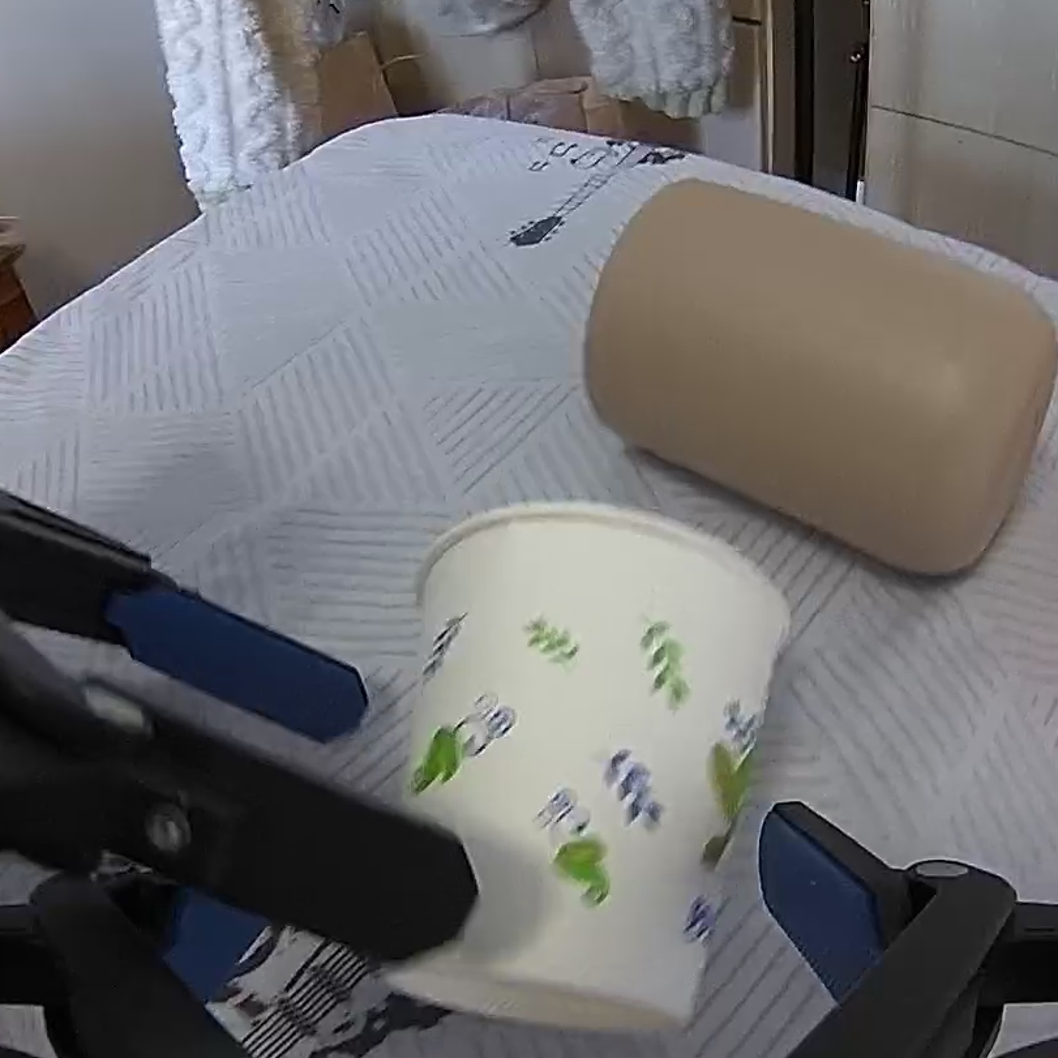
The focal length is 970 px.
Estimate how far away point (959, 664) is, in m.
0.212
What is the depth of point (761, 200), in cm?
22.3
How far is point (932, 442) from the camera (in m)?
0.190
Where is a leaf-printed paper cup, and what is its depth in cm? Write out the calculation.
Position in the image: (604, 651)
Edge pixels: (543, 1022), (617, 509)
Size in pixels = √((617 - 543)² + (1022 - 509)²) = 518 px
Physical size ≈ 8.1 cm
Distance from the camera = focal length · physical size / size in pixels = 970 · 8.1 / 518 = 15.2 cm
